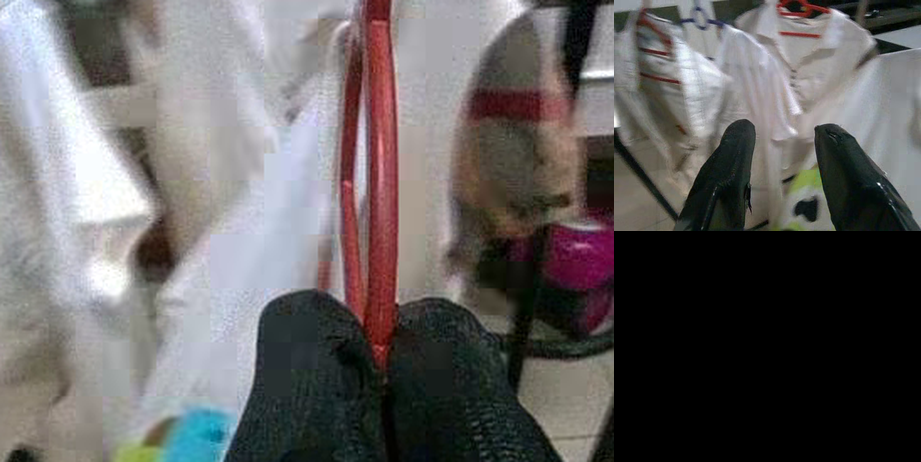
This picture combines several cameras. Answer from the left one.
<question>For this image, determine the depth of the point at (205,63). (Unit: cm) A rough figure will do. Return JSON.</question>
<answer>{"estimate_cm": 54}</answer>
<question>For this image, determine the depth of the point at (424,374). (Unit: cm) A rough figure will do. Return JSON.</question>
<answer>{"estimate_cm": 7}</answer>
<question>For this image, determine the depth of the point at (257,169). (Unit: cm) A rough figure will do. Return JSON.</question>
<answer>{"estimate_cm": 55}</answer>
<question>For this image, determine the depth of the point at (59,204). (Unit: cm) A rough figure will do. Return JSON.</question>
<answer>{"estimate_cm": 40}</answer>
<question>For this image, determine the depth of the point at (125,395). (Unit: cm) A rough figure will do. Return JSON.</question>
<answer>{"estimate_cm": 50}</answer>
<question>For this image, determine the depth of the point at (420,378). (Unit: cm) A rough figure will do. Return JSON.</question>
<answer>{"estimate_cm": 7}</answer>
